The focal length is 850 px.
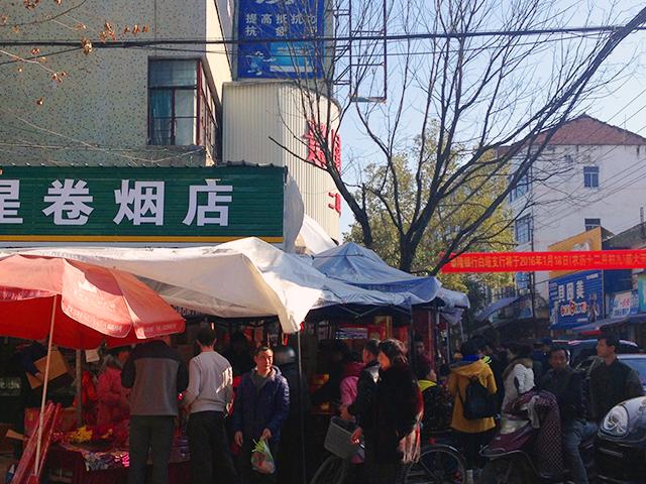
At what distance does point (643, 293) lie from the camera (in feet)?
113

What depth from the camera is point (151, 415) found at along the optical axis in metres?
7.84

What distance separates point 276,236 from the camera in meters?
13.2

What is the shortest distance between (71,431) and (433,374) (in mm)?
5333

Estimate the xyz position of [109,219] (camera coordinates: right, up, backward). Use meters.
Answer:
(-3.34, 0.35, -13.19)

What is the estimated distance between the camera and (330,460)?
8.62 m

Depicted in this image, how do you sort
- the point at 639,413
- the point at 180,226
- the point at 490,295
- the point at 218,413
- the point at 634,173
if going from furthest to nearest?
1. the point at 490,295
2. the point at 634,173
3. the point at 180,226
4. the point at 218,413
5. the point at 639,413

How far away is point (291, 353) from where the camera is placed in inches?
373

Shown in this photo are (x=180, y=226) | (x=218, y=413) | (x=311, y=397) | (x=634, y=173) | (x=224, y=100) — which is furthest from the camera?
(x=634, y=173)

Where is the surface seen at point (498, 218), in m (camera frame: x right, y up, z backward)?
(6.64, 0.90, -32.64)

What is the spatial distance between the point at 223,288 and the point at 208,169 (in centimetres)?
523

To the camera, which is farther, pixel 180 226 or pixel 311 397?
pixel 180 226

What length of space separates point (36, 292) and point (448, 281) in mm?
32998

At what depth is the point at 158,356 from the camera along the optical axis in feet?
26.5

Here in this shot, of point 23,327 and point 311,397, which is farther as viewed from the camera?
point 311,397

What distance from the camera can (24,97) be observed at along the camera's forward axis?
1572cm

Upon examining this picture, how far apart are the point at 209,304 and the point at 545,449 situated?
379 cm

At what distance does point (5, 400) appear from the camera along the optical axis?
13639 millimetres

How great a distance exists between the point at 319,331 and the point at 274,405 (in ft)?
31.1

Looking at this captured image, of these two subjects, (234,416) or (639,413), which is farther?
(234,416)

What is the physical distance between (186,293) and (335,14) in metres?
9.41

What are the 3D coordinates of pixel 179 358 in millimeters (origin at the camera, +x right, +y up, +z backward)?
(-1402, -1137, -8255)

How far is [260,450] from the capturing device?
806 centimetres
